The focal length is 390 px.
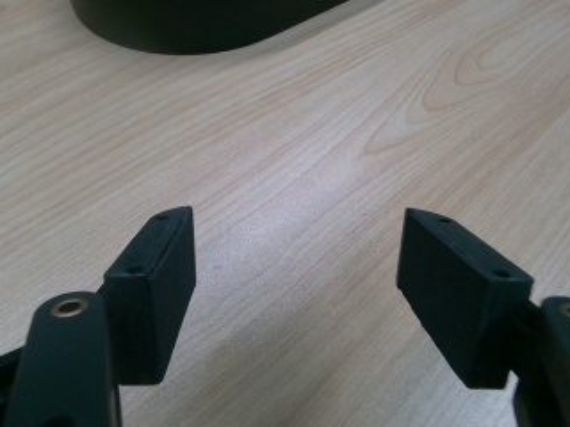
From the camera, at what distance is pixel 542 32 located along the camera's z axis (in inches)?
9.47

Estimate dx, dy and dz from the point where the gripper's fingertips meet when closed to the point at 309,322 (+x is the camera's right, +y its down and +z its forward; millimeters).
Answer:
(6, 29, 15)

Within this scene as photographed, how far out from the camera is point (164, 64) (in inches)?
7.86

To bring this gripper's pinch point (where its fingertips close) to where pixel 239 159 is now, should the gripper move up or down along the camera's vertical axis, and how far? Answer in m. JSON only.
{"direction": "up", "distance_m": 0.031}

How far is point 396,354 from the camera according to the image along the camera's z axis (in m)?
0.125

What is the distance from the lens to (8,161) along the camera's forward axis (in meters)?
0.155

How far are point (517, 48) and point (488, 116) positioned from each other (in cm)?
6.8

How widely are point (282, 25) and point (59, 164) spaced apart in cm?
14.2

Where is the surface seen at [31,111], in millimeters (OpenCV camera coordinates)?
(-119, -48, 173)

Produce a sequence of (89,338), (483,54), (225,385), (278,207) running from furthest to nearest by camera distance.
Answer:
(483,54)
(278,207)
(225,385)
(89,338)

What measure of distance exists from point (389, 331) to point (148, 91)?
0.503 ft

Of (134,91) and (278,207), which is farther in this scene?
(134,91)

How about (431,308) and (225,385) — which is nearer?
(431,308)

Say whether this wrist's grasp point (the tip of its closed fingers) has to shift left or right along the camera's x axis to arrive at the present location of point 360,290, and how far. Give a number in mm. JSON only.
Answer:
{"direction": "right", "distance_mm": 24}

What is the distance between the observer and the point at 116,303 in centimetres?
6.7

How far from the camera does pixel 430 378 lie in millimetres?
122

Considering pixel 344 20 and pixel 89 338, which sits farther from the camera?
pixel 344 20

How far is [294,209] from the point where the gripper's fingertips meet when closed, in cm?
4.1

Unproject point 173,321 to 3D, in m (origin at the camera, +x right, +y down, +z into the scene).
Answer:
(-0.023, 0.023, 0.079)

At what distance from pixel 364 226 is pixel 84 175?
0.115 meters

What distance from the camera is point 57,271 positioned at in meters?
0.130

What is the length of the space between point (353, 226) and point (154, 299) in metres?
0.098

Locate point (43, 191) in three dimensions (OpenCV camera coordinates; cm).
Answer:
(-9.6, -0.9, 14.8)

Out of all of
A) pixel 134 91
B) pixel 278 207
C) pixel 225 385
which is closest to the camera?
pixel 225 385

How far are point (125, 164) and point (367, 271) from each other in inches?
4.22

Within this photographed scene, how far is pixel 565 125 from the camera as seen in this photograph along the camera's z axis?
194 millimetres

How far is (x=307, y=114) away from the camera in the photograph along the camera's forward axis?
18.6cm
